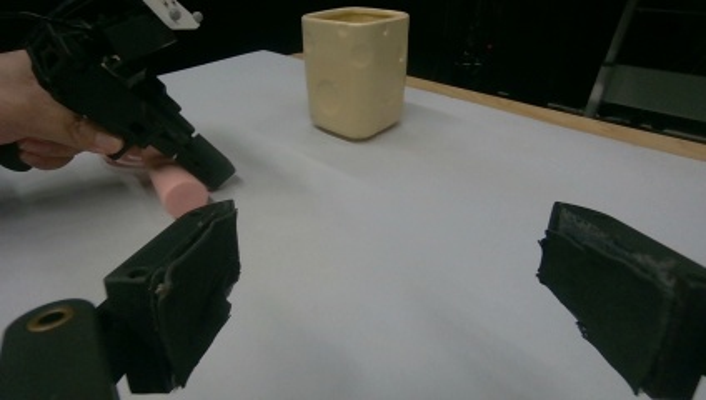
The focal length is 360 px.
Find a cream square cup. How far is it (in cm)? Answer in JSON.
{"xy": [355, 70], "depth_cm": 31.7}
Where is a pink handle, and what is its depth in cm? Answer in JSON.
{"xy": [178, 190], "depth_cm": 25.3}
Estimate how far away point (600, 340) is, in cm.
7.3
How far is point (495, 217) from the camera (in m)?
0.262
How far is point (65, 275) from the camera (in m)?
0.223
